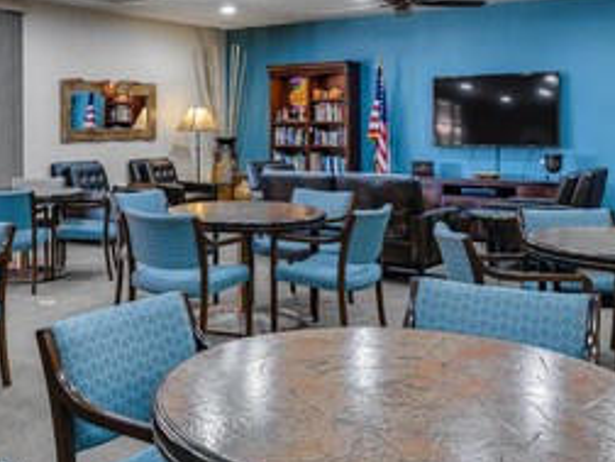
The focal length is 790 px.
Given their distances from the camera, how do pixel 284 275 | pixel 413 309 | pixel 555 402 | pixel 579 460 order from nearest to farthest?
1. pixel 579 460
2. pixel 555 402
3. pixel 413 309
4. pixel 284 275

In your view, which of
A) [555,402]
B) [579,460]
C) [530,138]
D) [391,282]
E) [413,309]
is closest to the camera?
[579,460]

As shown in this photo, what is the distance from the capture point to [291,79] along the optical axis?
1058 centimetres

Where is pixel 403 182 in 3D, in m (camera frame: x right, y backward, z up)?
(0.74, -6.38, 0.41)

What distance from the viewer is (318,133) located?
34.5ft

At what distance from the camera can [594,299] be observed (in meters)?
2.32

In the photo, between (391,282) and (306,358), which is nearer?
(306,358)

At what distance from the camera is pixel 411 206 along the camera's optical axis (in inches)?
252

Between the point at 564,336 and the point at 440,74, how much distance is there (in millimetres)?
7699

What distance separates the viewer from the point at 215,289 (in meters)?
4.48

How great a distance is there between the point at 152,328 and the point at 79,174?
6.87m

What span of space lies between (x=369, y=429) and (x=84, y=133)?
26.8 ft

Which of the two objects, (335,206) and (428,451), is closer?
(428,451)

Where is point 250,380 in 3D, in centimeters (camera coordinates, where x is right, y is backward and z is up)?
(-14, -181, -33)

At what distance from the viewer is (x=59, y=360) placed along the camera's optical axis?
187 centimetres

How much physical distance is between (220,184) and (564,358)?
26.2 feet

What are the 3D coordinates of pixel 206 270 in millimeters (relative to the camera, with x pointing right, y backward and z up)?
(-575, -4378, -208)

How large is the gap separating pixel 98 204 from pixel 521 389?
17.4 feet

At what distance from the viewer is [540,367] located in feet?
6.47

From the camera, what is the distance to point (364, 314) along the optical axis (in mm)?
5601

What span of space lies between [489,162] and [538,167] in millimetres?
543

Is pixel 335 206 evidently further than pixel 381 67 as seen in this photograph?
No

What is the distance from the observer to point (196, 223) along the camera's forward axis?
4.36 m
